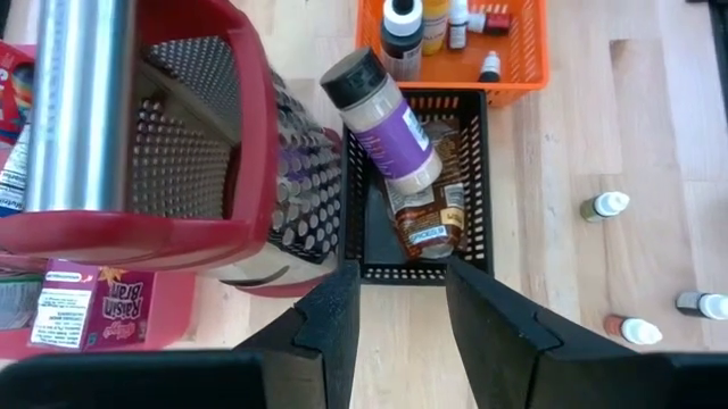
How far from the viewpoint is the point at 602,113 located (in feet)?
1.095

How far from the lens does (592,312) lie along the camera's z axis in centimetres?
30.2

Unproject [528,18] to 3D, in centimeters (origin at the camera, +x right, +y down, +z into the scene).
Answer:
(13.8, -16.3, 31.3)

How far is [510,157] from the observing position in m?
0.332

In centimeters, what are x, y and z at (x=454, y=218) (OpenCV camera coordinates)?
(6.8, 0.8, 28.9)

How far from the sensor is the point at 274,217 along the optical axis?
0.169 m

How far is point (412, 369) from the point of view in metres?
0.304

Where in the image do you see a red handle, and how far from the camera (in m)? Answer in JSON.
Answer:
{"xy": [259, 125], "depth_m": 0.148}

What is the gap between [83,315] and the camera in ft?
0.817

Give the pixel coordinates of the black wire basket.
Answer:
(472, 170)

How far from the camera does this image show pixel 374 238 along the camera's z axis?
32.6 cm

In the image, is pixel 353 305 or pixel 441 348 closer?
pixel 353 305

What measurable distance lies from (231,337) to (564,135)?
34.8 centimetres

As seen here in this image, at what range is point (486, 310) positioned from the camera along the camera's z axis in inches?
3.02

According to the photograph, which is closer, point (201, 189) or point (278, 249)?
point (278, 249)

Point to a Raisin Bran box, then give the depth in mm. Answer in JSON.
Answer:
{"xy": [92, 307], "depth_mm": 252}

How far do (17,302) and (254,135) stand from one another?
0.826 feet

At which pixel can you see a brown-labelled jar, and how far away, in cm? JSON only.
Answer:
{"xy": [427, 210], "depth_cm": 30.1}

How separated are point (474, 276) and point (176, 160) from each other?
0.221 metres

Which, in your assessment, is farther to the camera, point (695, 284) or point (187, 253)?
point (695, 284)

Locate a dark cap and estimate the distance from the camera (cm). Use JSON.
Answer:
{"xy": [354, 77], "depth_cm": 24.5}

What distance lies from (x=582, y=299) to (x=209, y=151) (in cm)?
32.6
